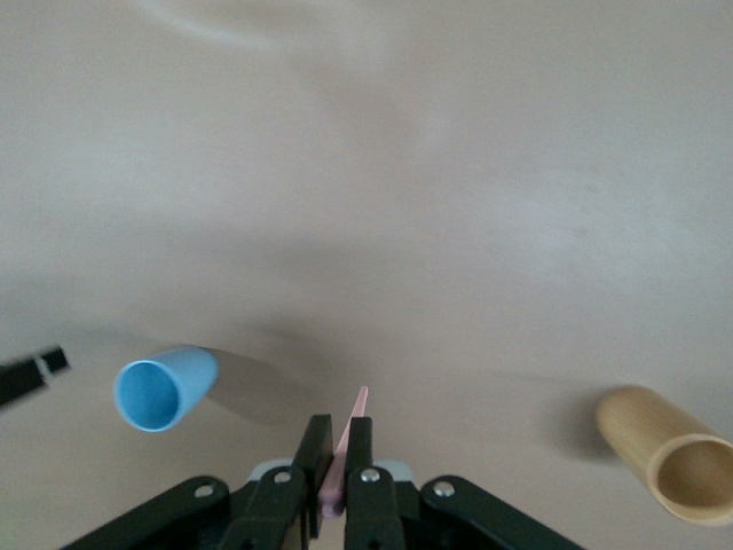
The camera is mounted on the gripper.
How far is the point at <542, 450> away from the point at <585, 60>? (Unit: millimeters)
437 millimetres.
what is distance of the point at <304, 170> to the camera
(Unit: millimeters)
519 millimetres.
What depth does the camera see the point at <29, 248> at? (Unit: millimeters)
578 millimetres.
If you measured straight from the point at <304, 170> to the point at <577, 111> with a ruler, what would you get? (Unit: millimeters)
307 millimetres.
How far away does the point at <542, 450> sit from the point where this was shot? (Unit: millimeters)
516 millimetres.
I'd like to know the distance between the point at <341, 180> and the point at <29, 248>. (Unit: millimeters)
428 millimetres.
From the camera, how far is the point at <341, 180>? (Unit: millimeters)
514 millimetres.
